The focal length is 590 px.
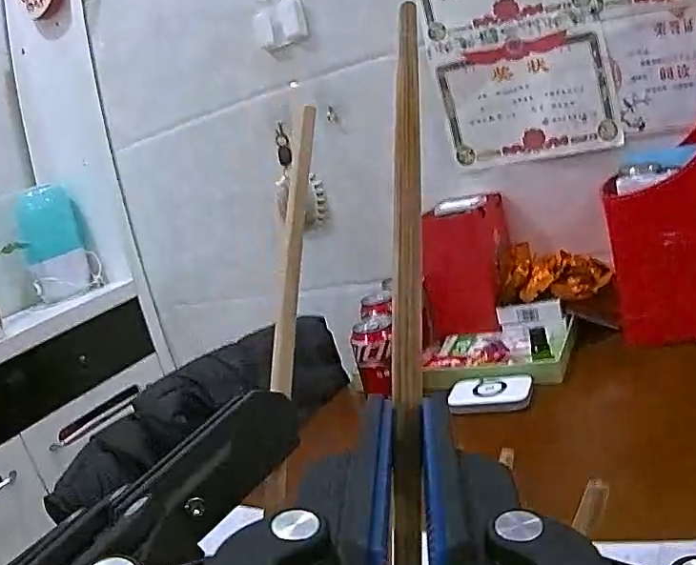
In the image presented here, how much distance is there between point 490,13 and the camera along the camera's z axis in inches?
32.90

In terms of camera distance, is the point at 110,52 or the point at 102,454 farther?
the point at 110,52

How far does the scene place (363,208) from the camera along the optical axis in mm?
1051

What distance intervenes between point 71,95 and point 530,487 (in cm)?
136.4

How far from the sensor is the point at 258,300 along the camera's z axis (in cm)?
123.8

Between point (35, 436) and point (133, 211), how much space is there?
0.58m

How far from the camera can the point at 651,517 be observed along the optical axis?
0.40 meters

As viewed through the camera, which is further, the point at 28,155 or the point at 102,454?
the point at 28,155

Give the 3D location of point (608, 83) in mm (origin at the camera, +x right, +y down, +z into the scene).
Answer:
(386, -299, 784)

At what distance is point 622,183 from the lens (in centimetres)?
67.0

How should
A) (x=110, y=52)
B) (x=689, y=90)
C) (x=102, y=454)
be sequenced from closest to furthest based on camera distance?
(x=102, y=454)
(x=689, y=90)
(x=110, y=52)

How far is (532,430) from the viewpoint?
0.59 meters

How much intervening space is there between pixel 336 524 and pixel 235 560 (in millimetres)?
17

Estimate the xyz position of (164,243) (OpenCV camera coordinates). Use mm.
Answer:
(-429, -89, 1328)

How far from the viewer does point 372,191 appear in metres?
1.03

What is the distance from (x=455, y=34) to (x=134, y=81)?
0.75 m

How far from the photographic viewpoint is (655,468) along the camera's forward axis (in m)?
0.46

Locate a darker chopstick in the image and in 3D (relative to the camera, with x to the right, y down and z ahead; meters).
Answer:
(406, 211), at (0.015, -0.018, 0.148)
